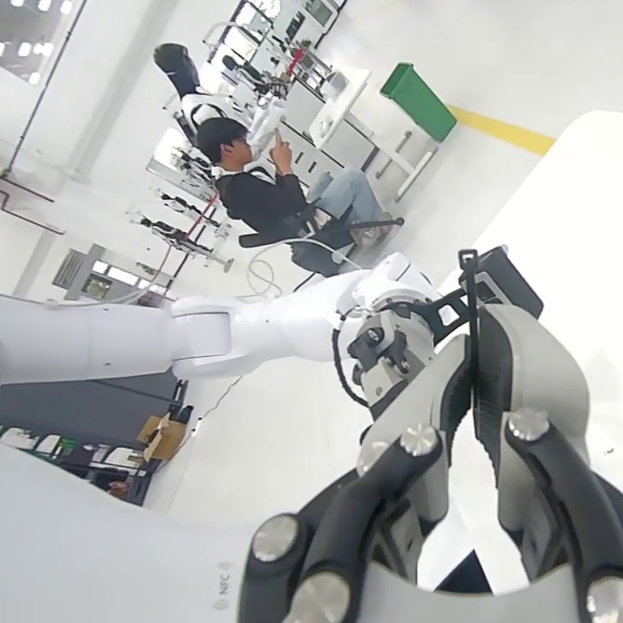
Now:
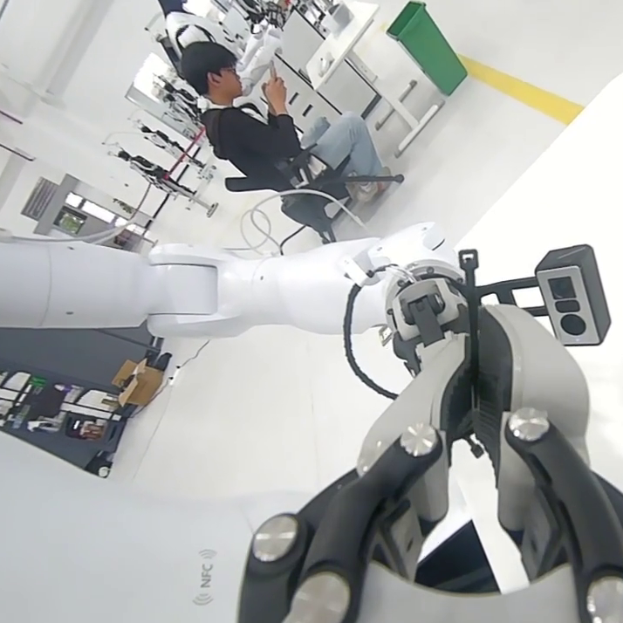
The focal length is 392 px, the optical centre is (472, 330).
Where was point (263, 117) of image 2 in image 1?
[271, 178]
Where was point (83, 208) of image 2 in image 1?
[108, 273]
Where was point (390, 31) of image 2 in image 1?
[383, 91]
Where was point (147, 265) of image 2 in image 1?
[170, 318]
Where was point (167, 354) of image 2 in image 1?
[189, 407]
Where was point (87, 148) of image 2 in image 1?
[112, 219]
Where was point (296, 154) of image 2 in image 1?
[302, 209]
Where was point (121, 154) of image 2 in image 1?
[143, 221]
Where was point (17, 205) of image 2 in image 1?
[49, 276]
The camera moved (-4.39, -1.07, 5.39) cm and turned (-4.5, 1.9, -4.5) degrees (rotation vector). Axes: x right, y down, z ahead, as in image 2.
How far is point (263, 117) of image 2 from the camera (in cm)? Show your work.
Match in image 1: (271, 178)
Lens distortion: small
With the camera's turn undone = (271, 178) rotated by (4.5, -1.9, 4.5) degrees = (261, 121)
Parallax in y = 121 - 117 = 4 px, too small to triangulate
Estimated depth ≈ 206.1 cm
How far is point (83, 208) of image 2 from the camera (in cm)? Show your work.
Match in image 1: (108, 273)
Lens distortion: small
With the camera's turn undone = (108, 273) rotated by (4.5, -1.9, 4.5) degrees = (83, 208)
Parallax in x = 83 - 83 = 0 px, too small to triangulate
Estimated depth ≈ 492.4 cm
